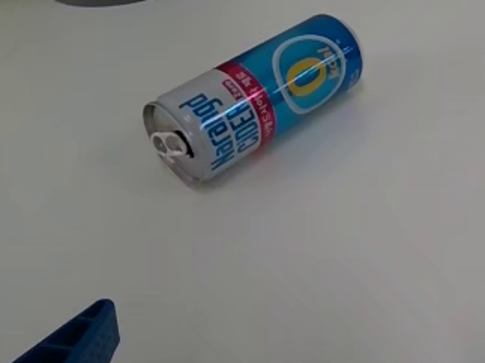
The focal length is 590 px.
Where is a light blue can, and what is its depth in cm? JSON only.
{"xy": [256, 96], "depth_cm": 32.5}
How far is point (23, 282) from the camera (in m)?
0.284
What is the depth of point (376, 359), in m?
0.245
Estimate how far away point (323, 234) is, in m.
0.301
